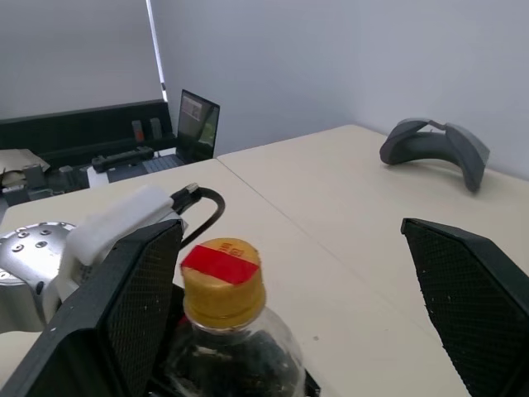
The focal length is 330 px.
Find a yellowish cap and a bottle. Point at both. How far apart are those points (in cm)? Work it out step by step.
Yellowish cap: pixel (221, 269), depth ≈ 11.4 cm
Bottle: pixel (234, 349), depth ≈ 12.0 cm
Difference across the image ≈ 3.1 cm
Depth difference = 12.0 - 11.4 = 0.6 cm
Total distance = sqrt(difference across the image^2 + depth difference^2) = sqrt(3.1^2 + 0.6^2) = 3.2 cm
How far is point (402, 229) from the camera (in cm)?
10.5
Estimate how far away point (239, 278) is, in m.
0.110
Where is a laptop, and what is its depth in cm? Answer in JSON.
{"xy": [199, 112], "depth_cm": 88.0}
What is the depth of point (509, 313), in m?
0.061
